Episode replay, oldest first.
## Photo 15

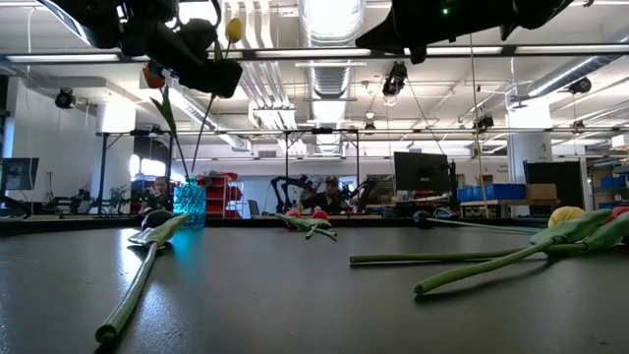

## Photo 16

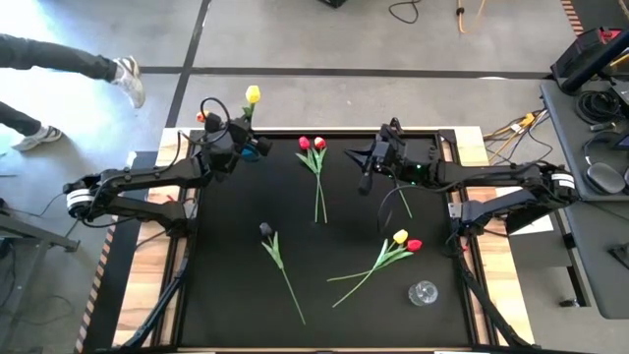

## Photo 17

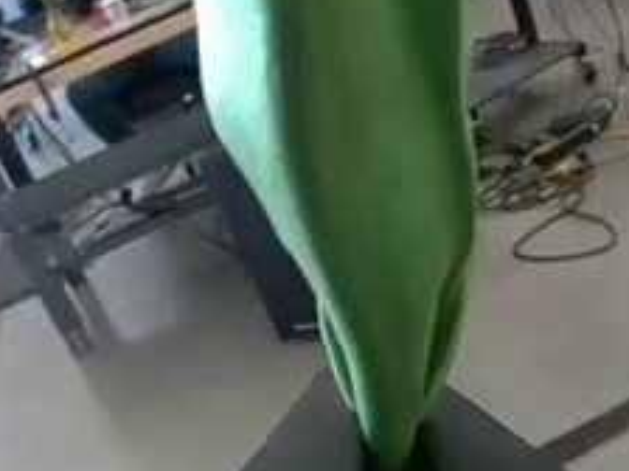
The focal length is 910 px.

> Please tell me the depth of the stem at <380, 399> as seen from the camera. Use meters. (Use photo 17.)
0.09
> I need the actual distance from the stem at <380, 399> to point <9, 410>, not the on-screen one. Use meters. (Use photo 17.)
2.73
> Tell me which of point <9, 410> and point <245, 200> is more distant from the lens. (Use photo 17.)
point <9, 410>
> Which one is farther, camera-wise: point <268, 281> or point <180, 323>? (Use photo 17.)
point <180, 323>
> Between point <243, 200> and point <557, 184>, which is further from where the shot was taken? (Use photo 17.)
point <557, 184>
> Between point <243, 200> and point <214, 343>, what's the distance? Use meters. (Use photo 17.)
0.51
